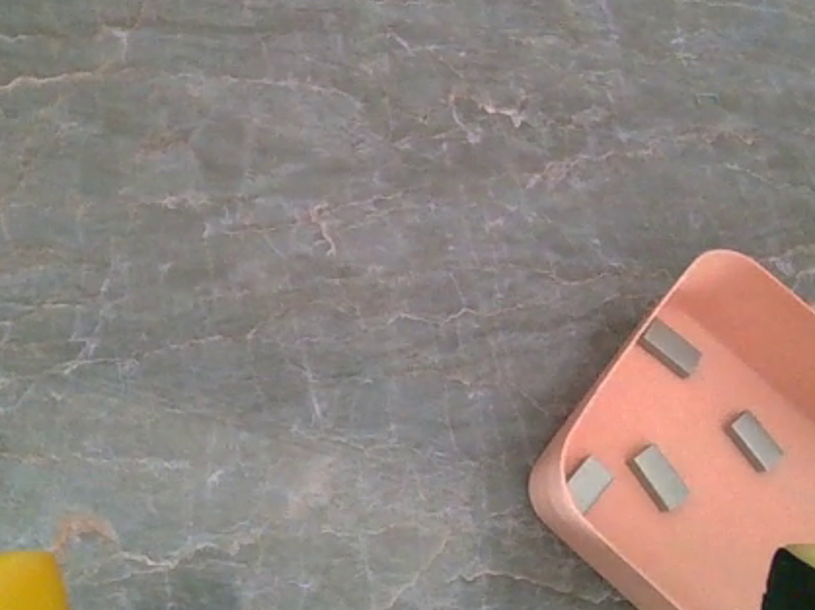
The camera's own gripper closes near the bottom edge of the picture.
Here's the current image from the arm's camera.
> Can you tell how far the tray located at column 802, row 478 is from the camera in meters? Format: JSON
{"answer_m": 0.316}
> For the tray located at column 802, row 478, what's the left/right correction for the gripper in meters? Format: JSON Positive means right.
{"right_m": 0.162}
